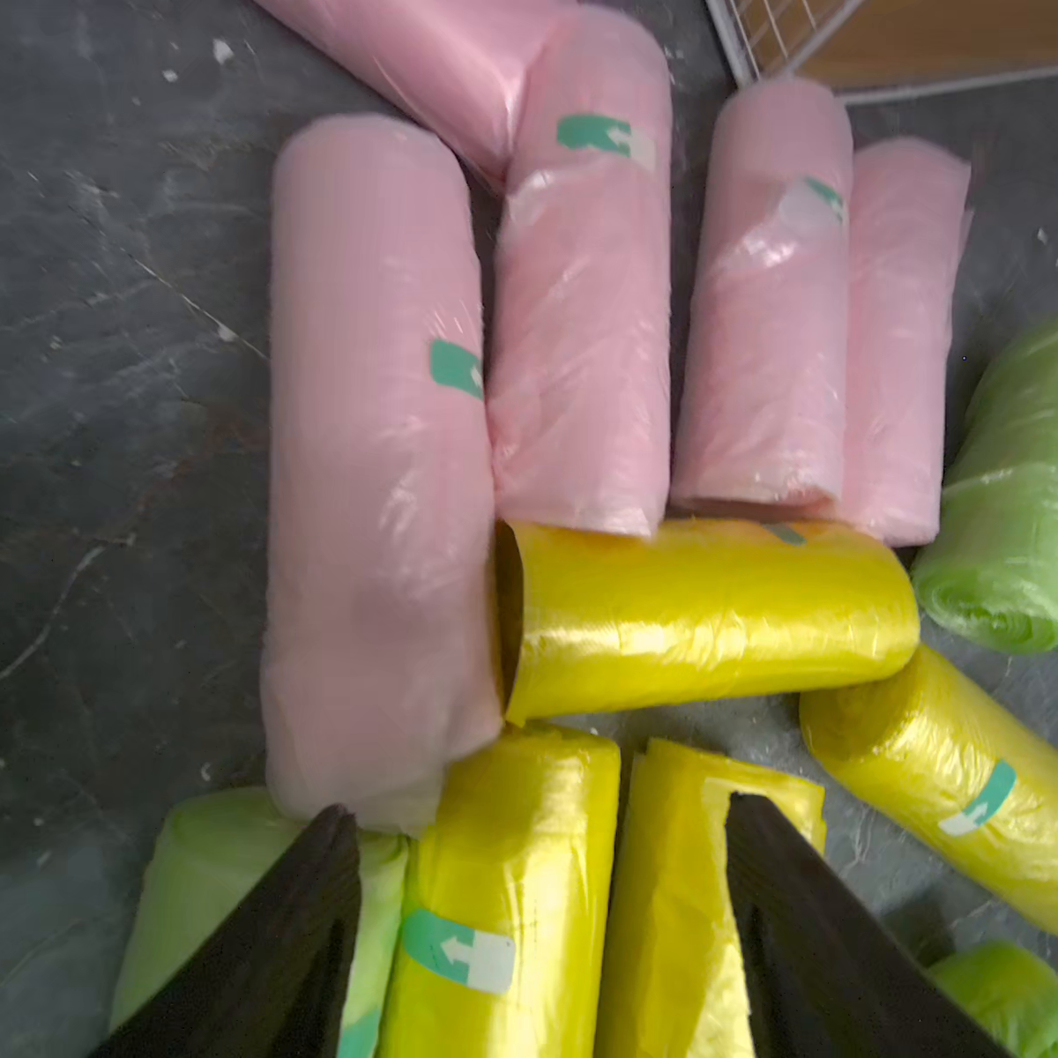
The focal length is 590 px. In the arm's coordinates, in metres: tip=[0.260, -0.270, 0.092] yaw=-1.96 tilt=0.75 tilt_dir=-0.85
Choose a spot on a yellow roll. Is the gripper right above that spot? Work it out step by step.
Yellow roll: at (709, 611)
Where the gripper would land: (482, 787)
Error right in the picture ~ 0.057 m
Error up in the picture ~ 0.036 m
Picture right, in the arm's axes = (cos(yaw), sin(yaw)) = (cos(-1.96), sin(-1.96)) = (-0.379, -0.925)
Picture up, in the arm's axes = (-sin(yaw), cos(yaw)) = (0.925, -0.379)
Move = error right * picture right + error up * picture up = 0.057 * (-0.379, -0.925) + 0.036 * (0.925, -0.379) = (0.012, -0.066) m
New position = tip + move = (0.260, -0.270) + (0.012, -0.066) = (0.272, -0.336) m
Distance to move = sqrt(0.012**2 + (-0.066)**2) = 0.067 m
Lined up (within 0.02 m)? 0.067 >= 0.02, so no
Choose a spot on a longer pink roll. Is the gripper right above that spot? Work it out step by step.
Longer pink roll: at (762, 424)
Where the gripper would land: (482, 787)
Error right in the picture ~ 0.081 m
Error up in the picture ~ 0.086 m
Picture right, in the arm's axes = (cos(yaw), sin(yaw)) = (cos(-1.96), sin(-1.96)) = (-0.379, -0.925)
Picture up, in the arm's axes = (-sin(yaw), cos(yaw)) = (0.925, -0.379)
Move = error right * picture right + error up * picture up = 0.081 * (-0.379, -0.925) + 0.086 * (0.925, -0.379) = (0.049, -0.108) m
New position = tip + move = (0.260, -0.270) + (0.049, -0.108) = (0.309, -0.378) m
Distance to move = sqrt(0.049**2 + (-0.108)**2) = 0.119 m
Lined up (within 0.02 m)? 0.119 >= 0.02, so no
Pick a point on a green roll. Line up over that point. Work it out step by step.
Green roll: at (1026, 490)
Where the gripper would land: (482, 787)
Error right in the picture ~ 0.207 m
Error up in the picture ~ 0.078 m
Picture right, in the arm's axes = (cos(yaw), sin(yaw)) = (cos(-1.96), sin(-1.96)) = (-0.379, -0.925)
Picture up, in the arm's axes = (-sin(yaw), cos(yaw)) = (0.925, -0.379)
Move = error right * picture right + error up * picture up = 0.207 * (-0.379, -0.925) + 0.078 * (0.925, -0.379) = (-0.006, -0.221) m
New position = tip + move = (0.260, -0.270) + (-0.006, -0.221) = (0.254, -0.491) m
Distance to move = sqrt((-0.006)**2 + (-0.221)**2) = 0.221 m
Lined up before the move (within 0.02 m)? 0.221 >= 0.02, so no
